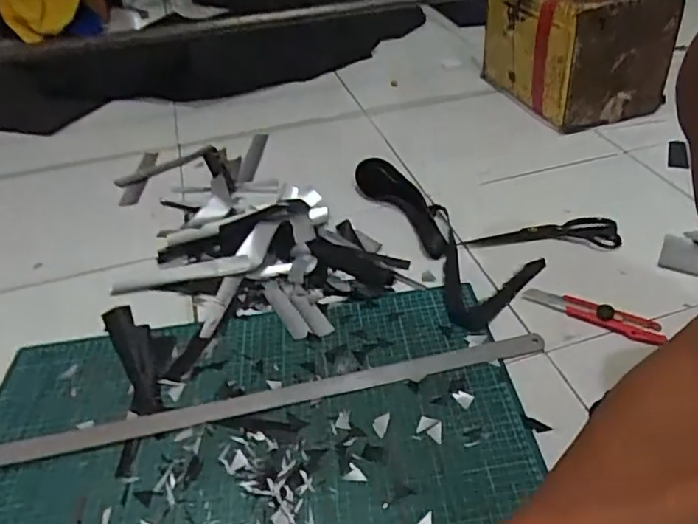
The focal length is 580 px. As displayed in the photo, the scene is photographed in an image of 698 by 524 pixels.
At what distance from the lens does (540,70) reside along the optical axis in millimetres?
1086

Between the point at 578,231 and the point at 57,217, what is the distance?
0.951 metres

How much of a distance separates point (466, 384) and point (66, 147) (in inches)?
43.13

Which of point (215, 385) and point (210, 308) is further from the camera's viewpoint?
point (210, 308)

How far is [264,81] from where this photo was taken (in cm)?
146.6

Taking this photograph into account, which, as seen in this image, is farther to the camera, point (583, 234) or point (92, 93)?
point (92, 93)

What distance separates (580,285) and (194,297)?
53.8 cm

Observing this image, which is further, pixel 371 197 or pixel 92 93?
pixel 92 93

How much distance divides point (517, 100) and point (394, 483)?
0.910m

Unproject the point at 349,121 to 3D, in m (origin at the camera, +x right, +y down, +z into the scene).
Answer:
(0.004, -0.309, 1.302)

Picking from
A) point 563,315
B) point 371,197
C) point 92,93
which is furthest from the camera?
point 92,93

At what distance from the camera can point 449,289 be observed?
2.583ft

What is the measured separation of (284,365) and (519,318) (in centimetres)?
30.2

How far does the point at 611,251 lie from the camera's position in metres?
0.822

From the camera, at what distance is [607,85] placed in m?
1.075

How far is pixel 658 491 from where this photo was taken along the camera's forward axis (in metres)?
0.292

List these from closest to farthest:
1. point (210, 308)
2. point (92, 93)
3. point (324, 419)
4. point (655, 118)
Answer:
1. point (324, 419)
2. point (210, 308)
3. point (655, 118)
4. point (92, 93)

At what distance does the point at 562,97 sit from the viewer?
3.536ft

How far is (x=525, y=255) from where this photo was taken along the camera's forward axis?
841mm

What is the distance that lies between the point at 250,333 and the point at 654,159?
30.45 inches

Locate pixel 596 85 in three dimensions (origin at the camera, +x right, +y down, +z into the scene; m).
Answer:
(0.470, -0.334, 1.069)

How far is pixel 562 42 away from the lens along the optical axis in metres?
1.023

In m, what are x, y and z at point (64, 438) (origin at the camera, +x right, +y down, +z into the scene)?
(-0.310, 0.194, 0.672)
